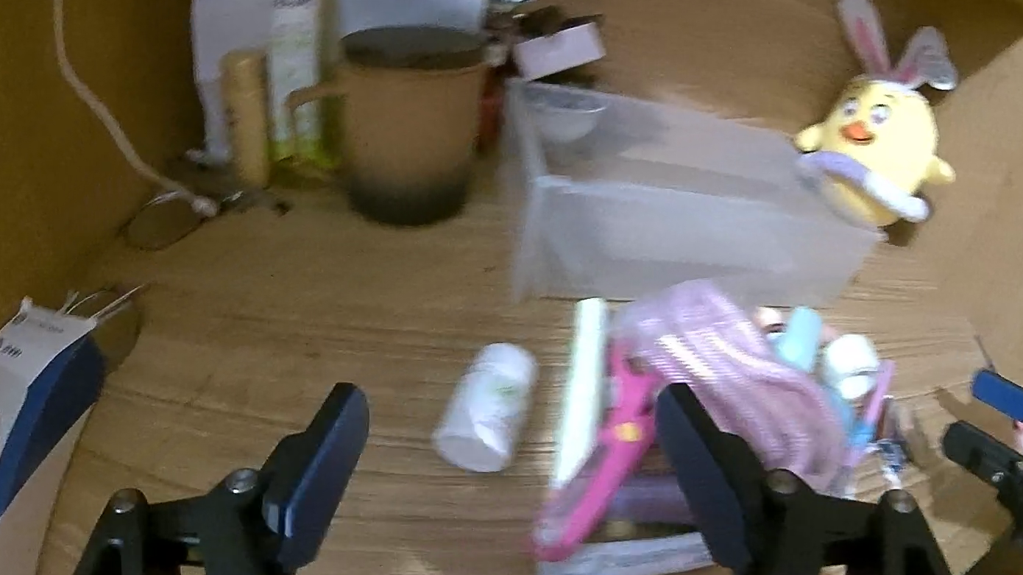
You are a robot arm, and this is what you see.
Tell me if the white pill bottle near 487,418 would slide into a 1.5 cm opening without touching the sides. No.
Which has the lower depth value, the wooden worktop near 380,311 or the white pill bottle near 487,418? The white pill bottle.
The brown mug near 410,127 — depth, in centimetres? About 23.9 cm.
